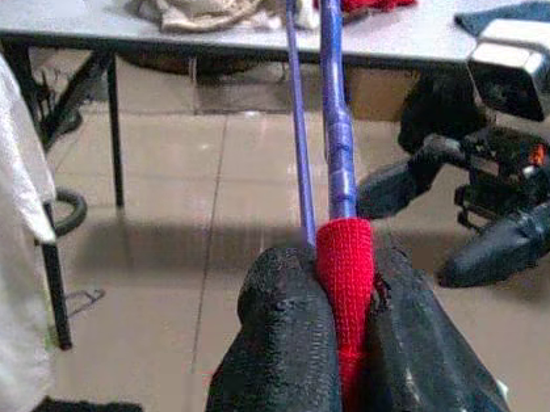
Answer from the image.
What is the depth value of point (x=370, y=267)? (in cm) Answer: Point (x=370, y=267) sits 7.6 cm from the camera.
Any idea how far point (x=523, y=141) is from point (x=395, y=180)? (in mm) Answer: Taking depth into account, point (x=523, y=141) and point (x=395, y=180) are 70 mm apart.
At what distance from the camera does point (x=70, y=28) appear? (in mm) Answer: The camera sees point (x=70, y=28) at a depth of 828 mm.
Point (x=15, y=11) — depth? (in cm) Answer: Measured from the camera, point (x=15, y=11) is 88.4 cm away.
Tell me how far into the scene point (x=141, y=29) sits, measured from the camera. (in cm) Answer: The z-distance from the camera to point (x=141, y=29) is 84.1 cm.
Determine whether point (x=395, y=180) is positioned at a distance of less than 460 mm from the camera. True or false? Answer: true
